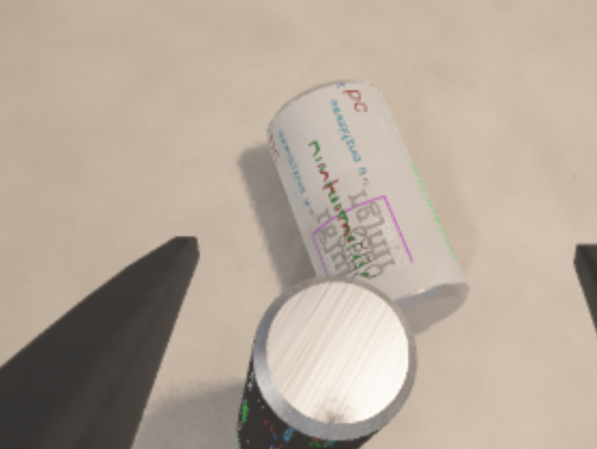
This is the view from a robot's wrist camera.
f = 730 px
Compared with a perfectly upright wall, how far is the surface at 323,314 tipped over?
90 degrees
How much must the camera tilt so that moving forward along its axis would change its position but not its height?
64 degrees
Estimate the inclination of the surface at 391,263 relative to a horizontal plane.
15 degrees
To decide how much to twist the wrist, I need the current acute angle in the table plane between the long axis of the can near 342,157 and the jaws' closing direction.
67 degrees
